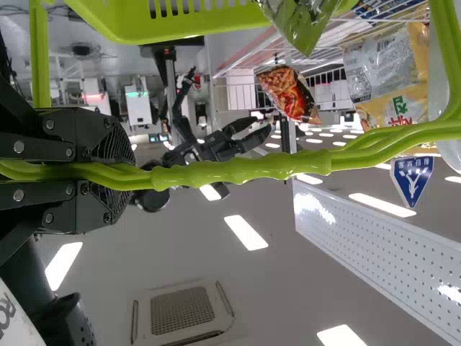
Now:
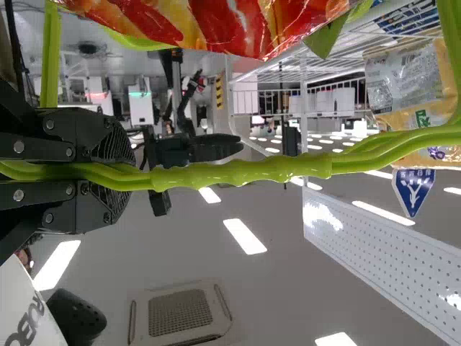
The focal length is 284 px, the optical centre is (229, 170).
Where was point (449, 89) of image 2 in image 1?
[423, 74]
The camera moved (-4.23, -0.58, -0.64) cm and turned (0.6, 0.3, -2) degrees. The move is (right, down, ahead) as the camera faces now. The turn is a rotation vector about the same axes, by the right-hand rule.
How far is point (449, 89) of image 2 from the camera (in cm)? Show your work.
Same point in image 1: (423, 74)
Lens distortion: small
Without the rotation = (423, 74) rotated by (-0.6, -0.3, 2) degrees = (423, 84)
Disparity in x = 423 - 449 = -26 px
Pixels from centre = 423 - 229 = 194 px
Depth = (focal length · move right - pixels from centre · move ahead) / disparity = (284 · (-4.23) - 194 · (-0.64)) / (-26) = (-1201.32 - (-124.16)) / (-26) = -1077.16 / (-26) = 41.4 cm
